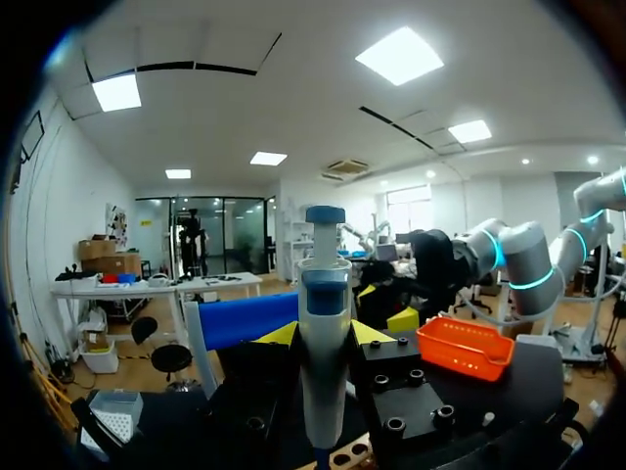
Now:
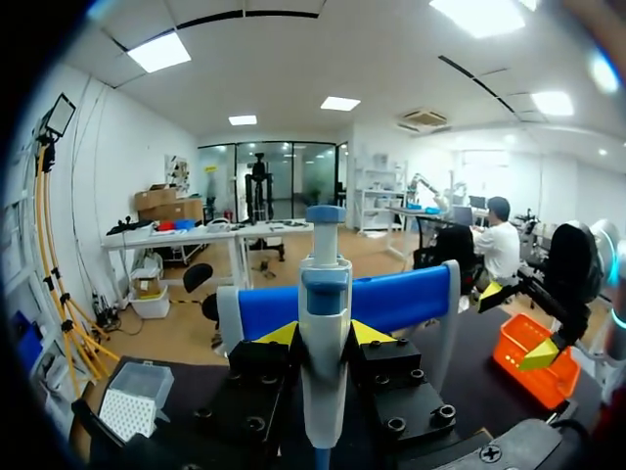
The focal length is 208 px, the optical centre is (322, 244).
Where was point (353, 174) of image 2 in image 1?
[281, 228]
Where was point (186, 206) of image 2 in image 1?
[126, 259]
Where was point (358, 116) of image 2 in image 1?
[284, 170]
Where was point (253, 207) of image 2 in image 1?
[188, 263]
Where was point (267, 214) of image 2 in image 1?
[201, 271]
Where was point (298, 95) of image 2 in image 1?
[230, 151]
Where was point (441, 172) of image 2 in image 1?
[364, 217]
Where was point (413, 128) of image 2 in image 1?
[337, 178]
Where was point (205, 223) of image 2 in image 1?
[145, 278]
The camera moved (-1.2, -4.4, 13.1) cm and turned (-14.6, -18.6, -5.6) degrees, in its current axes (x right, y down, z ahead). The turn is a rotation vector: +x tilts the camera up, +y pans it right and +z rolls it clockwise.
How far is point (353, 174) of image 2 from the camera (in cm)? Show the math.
In image 1: (281, 228)
Lens distortion: small
Without the rotation = (281, 228) rotated by (14.6, 18.6, 5.6) degrees = (354, 172)
Parallax in y = 172 - 174 = -2 px, too small to triangulate
Depth ~ 457.9 cm
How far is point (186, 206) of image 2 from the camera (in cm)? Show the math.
In image 1: (126, 259)
Lens distortion: too large to triangulate
Depth ~ 242.4 cm
